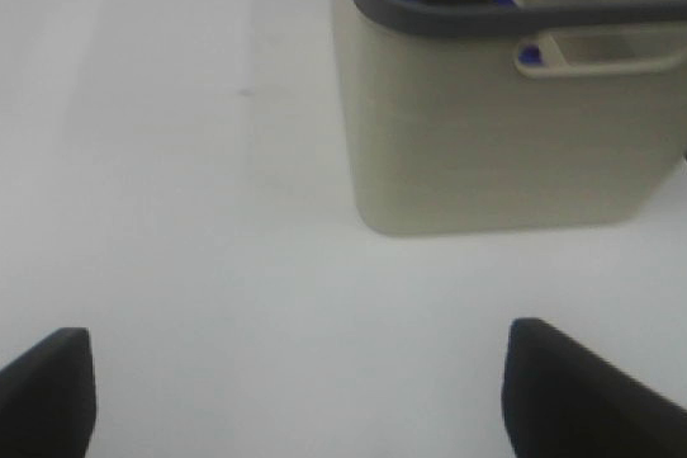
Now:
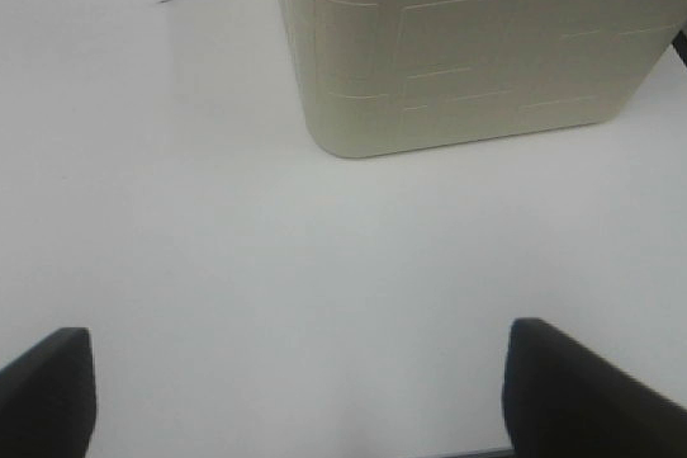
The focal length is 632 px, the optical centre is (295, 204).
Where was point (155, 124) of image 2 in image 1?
[226, 193]
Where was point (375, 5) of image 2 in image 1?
[426, 120]
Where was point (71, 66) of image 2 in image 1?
[159, 138]
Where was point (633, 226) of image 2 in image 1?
[641, 318]
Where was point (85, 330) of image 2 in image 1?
on the gripper
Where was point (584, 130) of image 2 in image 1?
[603, 228]
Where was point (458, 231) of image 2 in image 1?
[484, 309]
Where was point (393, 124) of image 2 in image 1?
[433, 212]
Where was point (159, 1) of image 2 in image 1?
[235, 87]
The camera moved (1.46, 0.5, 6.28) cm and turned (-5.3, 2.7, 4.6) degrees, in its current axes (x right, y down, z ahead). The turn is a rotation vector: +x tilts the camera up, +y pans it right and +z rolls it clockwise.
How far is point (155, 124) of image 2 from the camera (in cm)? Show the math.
Same point in image 1: (226, 193)
Lens distortion: small
Corrected for the turn = (226, 193) rotated by (5.3, -2.7, -4.6) degrees = (192, 141)
Shift in x = 192 - 155 = 37 px
Pixels from centre = 192 - 295 = -103 px
Depth = (focal length * move right - pixels from centre * move ahead) / shift = (632 * 1.46 - (-103) * 6.28) / 37 = (922.72 - (-646.84)) / 37 = 1569.56 / 37 = 42.4 cm
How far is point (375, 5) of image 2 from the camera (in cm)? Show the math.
Same point in image 1: (426, 120)
Lens distortion: small
Corrected for the turn = (426, 120) rotated by (5.3, -2.7, -4.6) degrees = (388, 51)
Shift in y = 51 - 5 = 46 px
Pixels from centre = 51 - 204 = -153 px
Depth = (focal length * move down - pixels from centre * move ahead) / shift = (632 * 0.5 - (-153) * 6.28) / 46 = (316 - (-960.84)) / 46 = 1276.84 / 46 = 27.8 cm
